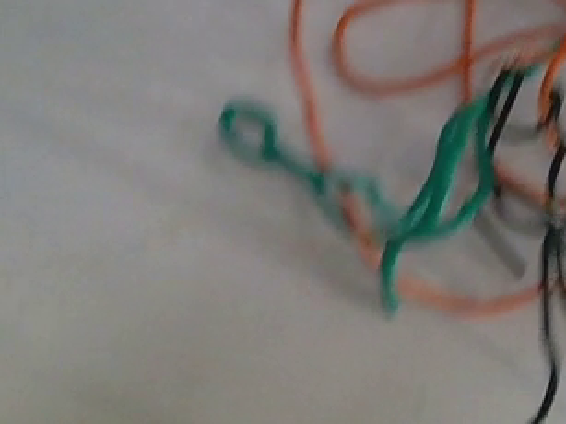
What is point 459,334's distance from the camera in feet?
0.517

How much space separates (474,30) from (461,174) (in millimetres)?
36

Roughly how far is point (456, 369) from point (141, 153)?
81 millimetres

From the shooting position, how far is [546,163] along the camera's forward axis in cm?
16.7

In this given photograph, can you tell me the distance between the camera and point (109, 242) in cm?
15.1

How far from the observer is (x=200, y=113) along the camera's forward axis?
158 mm

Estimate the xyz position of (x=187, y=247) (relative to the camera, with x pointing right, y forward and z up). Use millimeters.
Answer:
(-19, 153, -7)

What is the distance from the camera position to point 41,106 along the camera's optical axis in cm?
15.3

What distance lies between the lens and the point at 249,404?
0.149 metres

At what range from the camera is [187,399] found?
148 millimetres

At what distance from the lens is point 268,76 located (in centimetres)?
16.1

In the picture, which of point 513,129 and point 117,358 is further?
point 513,129

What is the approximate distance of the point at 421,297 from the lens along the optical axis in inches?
6.21

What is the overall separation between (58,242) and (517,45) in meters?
0.113

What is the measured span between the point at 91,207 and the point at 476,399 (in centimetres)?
9.1

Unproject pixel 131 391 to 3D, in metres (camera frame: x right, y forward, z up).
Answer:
(-0.029, 0.147, -0.035)

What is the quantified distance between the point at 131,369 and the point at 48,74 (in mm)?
62

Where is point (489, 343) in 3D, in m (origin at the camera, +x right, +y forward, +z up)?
(0.046, 0.158, -0.030)
